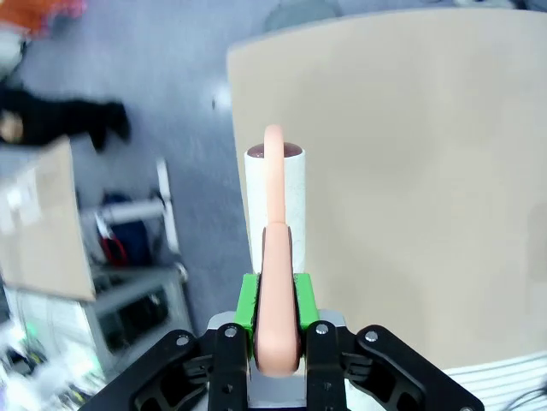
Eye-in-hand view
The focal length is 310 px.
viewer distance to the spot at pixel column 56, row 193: 100 cm
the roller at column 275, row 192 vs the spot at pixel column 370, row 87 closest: The roller at column 275, row 192
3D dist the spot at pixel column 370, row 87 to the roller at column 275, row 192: 34 cm
